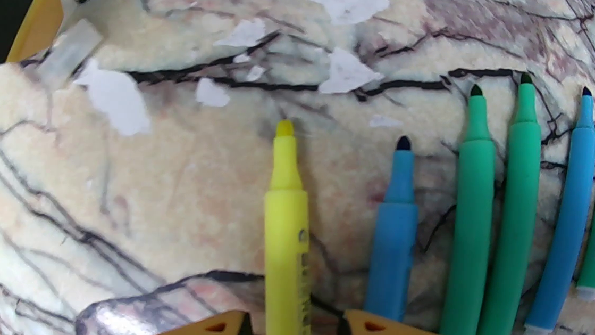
Q: Suppose the frame gets spun around a half turn. Would the yellow pen near <286, 217> then be to the right or left of the blue pen near <556, 279>? Return JSON.
A: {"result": "right"}
Q: From the camera's view, the blue pen near <556, 279> is on which side of the yellow pen near <286, 217>: right or left? Return JSON.
A: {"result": "right"}
